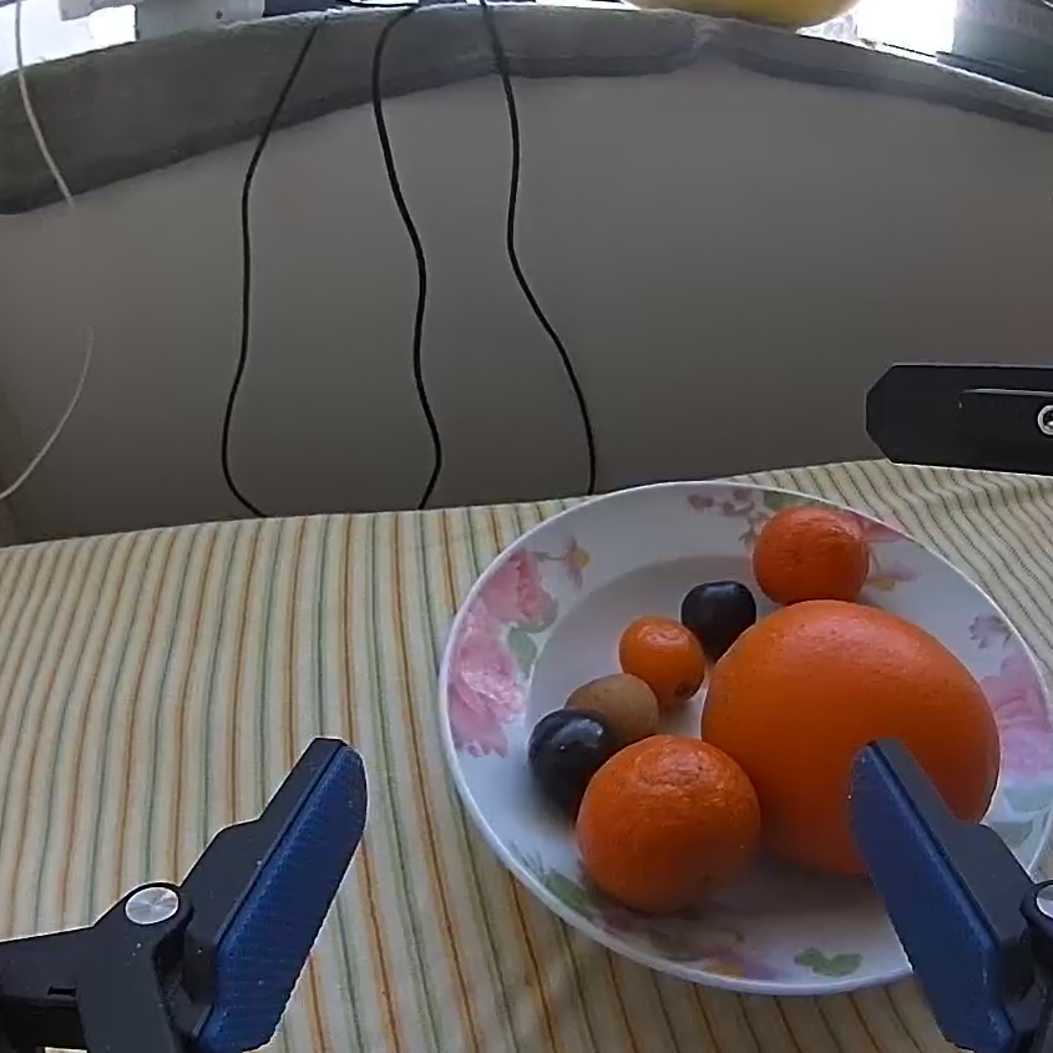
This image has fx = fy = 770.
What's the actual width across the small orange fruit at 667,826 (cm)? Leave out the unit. 3.8
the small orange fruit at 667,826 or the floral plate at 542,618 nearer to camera small orange fruit
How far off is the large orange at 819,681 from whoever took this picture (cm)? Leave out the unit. 16.2
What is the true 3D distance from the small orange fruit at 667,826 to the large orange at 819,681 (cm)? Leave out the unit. 4.7
